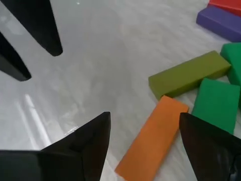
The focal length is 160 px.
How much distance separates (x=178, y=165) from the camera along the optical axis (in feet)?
0.39

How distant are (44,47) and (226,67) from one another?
16.1 cm

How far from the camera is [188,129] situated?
8.9 centimetres

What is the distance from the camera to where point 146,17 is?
0.774ft

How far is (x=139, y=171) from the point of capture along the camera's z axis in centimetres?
10.9

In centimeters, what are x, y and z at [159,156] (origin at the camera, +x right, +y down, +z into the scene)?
(2.7, 4.6, 11.2)

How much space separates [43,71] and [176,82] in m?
0.16

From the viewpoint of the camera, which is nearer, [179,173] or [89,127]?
[89,127]

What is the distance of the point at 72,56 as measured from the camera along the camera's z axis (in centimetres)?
21.7

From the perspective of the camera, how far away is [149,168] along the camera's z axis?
0.358ft

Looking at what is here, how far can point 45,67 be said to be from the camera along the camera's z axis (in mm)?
214

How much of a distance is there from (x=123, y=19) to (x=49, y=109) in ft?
0.54

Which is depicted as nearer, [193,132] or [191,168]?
[193,132]

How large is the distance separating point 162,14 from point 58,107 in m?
0.19

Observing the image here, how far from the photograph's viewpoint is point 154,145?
0.12 meters

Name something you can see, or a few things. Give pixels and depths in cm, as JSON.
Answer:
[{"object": "orange bar", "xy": [153, 135], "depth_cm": 12.1}]

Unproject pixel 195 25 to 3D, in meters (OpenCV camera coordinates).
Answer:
(0.097, -0.084, 0.207)

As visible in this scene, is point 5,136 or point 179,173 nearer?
point 179,173
